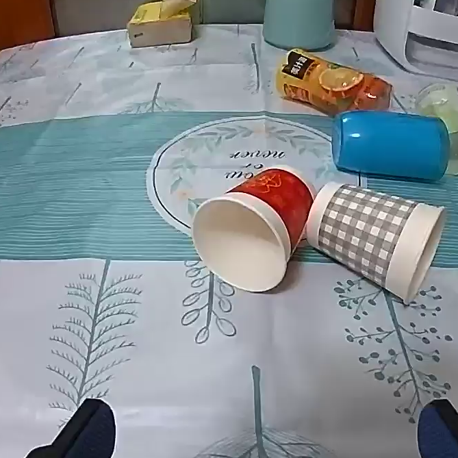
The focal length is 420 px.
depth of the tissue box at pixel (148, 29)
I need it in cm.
56.2
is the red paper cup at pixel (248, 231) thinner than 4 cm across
No.
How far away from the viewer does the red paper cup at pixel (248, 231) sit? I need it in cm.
26.5
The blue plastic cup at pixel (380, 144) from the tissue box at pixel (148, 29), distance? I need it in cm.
45.8
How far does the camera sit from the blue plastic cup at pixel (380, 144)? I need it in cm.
34.8
